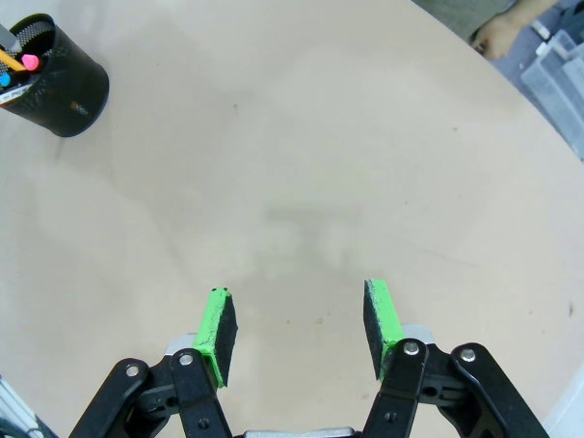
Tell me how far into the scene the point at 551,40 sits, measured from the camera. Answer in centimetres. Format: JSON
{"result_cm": 122.7}
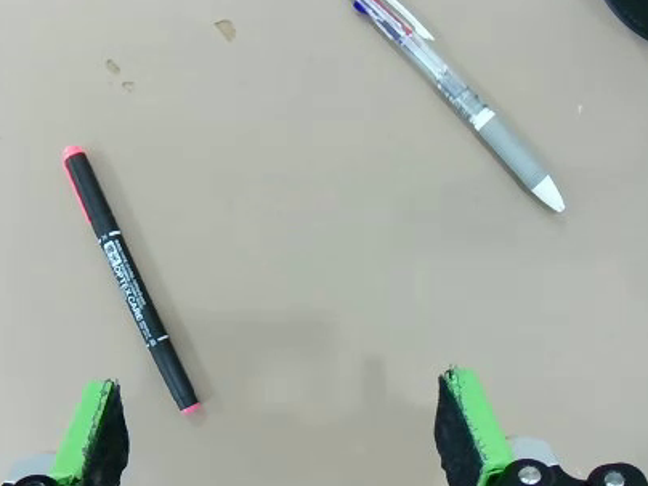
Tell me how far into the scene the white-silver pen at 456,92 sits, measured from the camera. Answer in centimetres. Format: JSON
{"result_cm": 24.5}
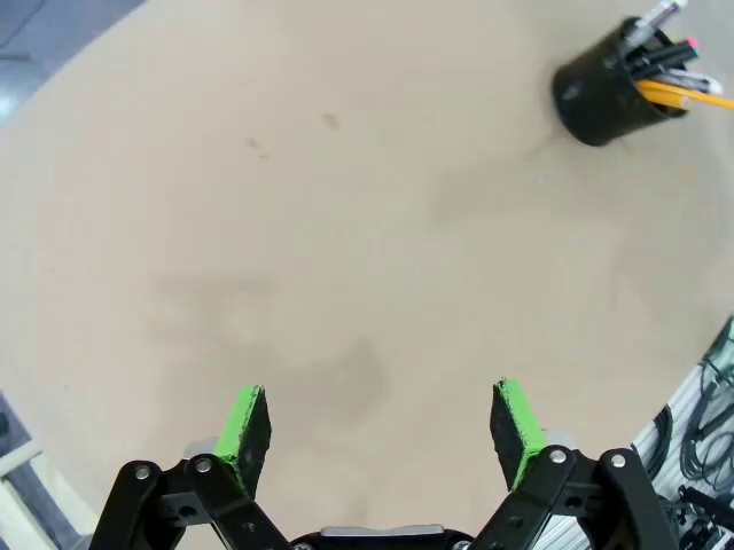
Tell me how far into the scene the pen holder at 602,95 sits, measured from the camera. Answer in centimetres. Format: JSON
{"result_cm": 24.8}
